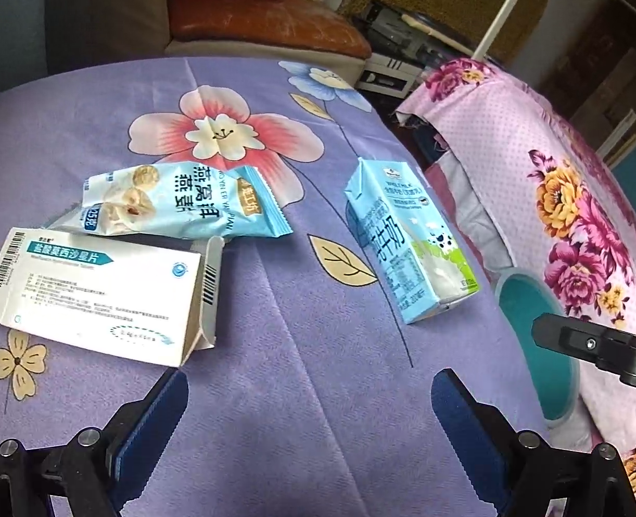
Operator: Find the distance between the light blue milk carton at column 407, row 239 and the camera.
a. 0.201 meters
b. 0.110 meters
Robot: a. 0.201 meters
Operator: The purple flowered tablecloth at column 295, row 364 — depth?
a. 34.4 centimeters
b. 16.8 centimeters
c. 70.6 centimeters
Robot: b. 16.8 centimeters
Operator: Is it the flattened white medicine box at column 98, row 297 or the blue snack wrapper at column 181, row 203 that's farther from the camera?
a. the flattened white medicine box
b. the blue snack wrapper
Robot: b. the blue snack wrapper
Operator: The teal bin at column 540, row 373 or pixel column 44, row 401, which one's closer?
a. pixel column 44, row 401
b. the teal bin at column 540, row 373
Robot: a. pixel column 44, row 401
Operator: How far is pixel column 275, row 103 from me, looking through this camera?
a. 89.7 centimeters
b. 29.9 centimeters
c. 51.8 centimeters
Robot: b. 29.9 centimeters
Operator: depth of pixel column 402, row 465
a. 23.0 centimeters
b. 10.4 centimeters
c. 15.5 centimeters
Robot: c. 15.5 centimeters
